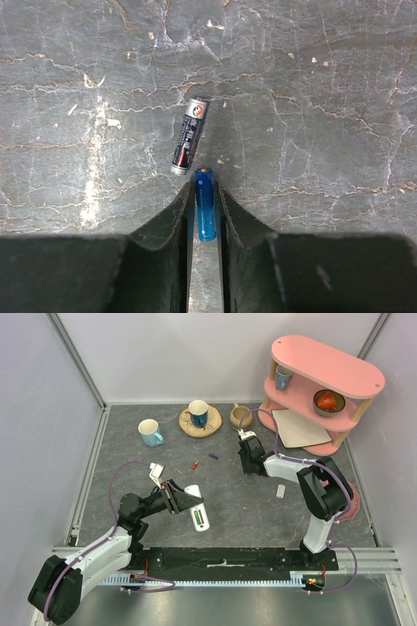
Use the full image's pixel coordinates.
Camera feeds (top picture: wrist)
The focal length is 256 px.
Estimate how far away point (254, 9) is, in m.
0.134
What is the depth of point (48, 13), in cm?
12.9
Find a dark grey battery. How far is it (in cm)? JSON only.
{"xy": [189, 134], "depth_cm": 13.7}
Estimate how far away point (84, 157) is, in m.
0.146
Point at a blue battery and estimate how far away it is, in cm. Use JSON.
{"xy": [205, 206], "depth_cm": 14.7}
